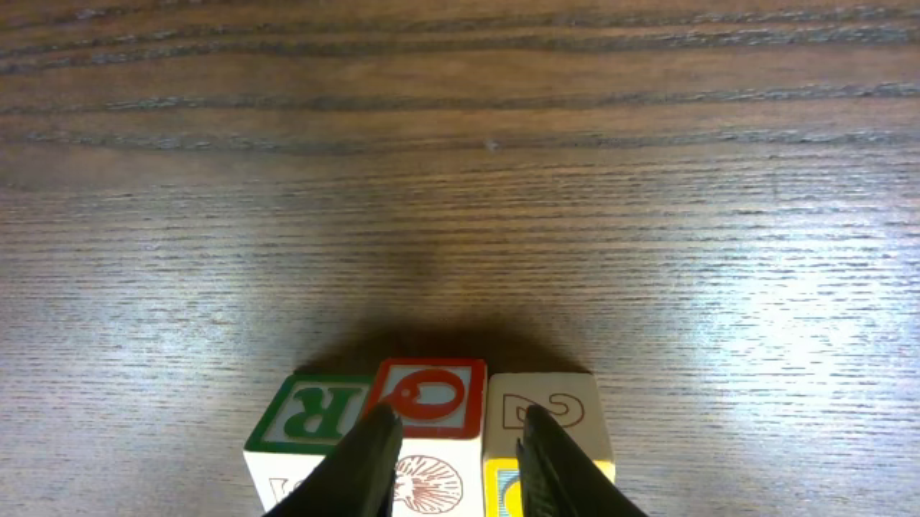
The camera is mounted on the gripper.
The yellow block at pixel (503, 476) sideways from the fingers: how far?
Right 1.1 cm
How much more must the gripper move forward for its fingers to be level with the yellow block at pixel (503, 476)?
0.5 cm
